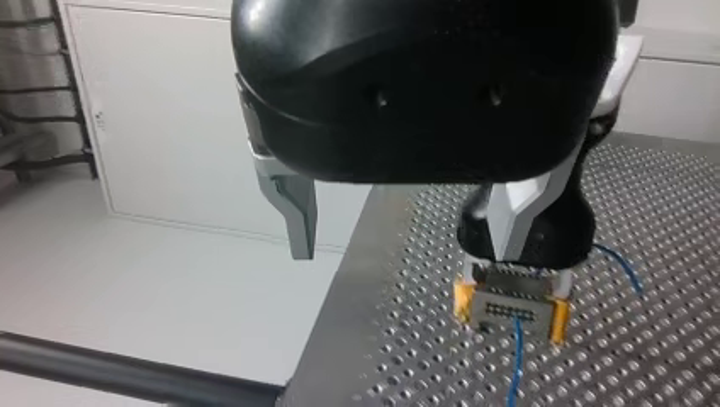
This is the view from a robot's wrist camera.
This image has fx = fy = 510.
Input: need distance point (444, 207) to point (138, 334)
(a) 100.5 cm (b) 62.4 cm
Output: a
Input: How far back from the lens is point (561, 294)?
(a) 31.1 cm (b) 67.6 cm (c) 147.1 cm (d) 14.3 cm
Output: a
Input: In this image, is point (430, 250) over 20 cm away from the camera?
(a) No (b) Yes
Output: b
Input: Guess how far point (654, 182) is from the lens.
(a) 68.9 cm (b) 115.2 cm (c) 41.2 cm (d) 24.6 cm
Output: a
